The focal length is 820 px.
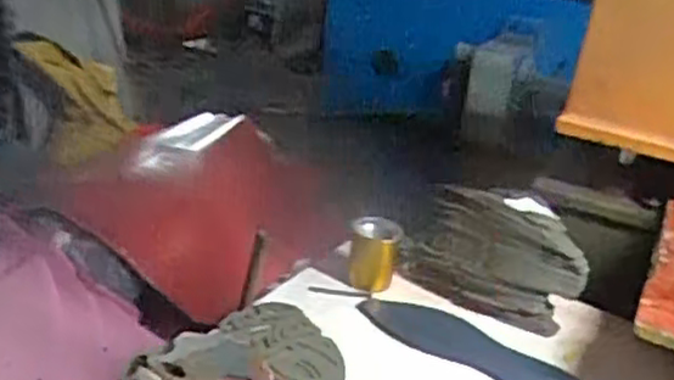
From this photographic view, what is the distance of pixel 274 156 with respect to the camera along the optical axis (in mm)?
2581

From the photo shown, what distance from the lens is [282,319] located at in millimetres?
1184

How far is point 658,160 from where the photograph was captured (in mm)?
1346

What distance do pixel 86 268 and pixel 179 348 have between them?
4.347ft

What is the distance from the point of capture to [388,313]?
120.5 centimetres

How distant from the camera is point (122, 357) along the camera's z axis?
6.409 feet

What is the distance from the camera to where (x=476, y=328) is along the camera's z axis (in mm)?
1213

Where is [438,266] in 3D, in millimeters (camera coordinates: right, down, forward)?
(162, 121, 1303)

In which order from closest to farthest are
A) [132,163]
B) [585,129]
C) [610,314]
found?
[610,314] < [585,129] < [132,163]

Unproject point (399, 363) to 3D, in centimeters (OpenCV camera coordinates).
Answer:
(8.5, 23.4, 110.3)

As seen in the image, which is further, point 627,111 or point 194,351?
point 627,111

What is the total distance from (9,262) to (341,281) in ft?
5.247

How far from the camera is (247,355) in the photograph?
3.422ft

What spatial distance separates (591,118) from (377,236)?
414 millimetres

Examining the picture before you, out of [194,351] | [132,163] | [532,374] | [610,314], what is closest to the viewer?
[194,351]

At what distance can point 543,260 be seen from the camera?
46.70 inches

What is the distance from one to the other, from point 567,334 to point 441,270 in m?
0.222

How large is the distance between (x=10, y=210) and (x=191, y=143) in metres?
0.574

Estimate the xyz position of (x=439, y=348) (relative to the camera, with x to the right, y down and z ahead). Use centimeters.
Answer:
(14.6, 22.6, 116.2)

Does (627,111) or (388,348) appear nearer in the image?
(388,348)

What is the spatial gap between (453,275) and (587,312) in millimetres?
207

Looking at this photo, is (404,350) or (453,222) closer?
(404,350)

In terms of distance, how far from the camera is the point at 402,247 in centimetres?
130.6
